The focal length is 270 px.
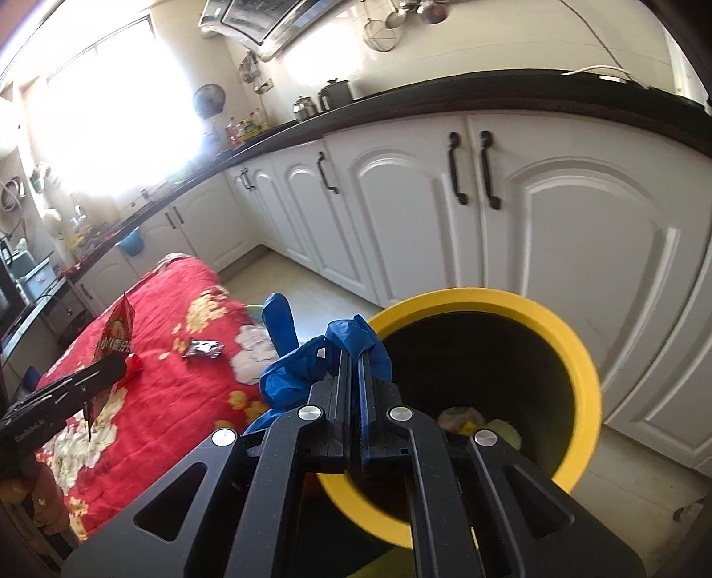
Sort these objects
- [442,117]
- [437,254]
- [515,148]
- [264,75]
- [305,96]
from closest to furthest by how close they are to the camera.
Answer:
[515,148], [442,117], [437,254], [305,96], [264,75]

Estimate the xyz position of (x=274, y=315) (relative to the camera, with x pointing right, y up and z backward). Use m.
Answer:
(-0.041, -0.012, -0.136)

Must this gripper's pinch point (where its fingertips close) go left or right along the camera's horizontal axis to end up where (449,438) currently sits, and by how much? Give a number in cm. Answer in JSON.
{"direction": "right", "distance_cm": 2.9}

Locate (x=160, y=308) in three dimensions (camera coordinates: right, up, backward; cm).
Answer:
(-36.1, -3.1, -41.7)

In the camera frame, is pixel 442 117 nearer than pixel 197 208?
Yes

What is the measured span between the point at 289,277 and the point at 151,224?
3.204 feet

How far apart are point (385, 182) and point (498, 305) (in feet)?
1.294

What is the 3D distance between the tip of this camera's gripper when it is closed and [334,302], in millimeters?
1084

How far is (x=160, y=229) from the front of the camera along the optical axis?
136.9 cm

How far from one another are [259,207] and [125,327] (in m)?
1.372

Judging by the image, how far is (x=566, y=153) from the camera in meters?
0.238

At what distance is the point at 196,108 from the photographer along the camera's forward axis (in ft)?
5.165

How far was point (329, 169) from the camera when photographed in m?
0.685

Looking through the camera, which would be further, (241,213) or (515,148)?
(241,213)

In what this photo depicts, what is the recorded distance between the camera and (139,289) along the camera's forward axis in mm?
580

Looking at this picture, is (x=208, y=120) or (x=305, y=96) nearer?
(x=305, y=96)

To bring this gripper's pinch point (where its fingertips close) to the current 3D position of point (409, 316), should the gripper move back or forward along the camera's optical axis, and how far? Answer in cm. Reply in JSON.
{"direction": "forward", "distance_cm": 18.8}

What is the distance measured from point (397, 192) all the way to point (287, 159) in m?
0.473

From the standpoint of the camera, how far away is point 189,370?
0.265 meters

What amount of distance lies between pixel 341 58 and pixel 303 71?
0.353 metres

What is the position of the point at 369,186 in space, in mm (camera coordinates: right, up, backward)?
(36, 249, -608)

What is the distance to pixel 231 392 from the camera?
22.4 centimetres

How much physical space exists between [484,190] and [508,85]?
7.32 inches

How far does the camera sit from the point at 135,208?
159.3cm

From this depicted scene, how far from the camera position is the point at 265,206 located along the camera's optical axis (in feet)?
4.271

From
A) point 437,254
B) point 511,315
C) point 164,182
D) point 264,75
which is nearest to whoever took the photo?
point 511,315

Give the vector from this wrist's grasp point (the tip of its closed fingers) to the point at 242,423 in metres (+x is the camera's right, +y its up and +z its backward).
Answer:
(-0.101, -0.081, -0.080)
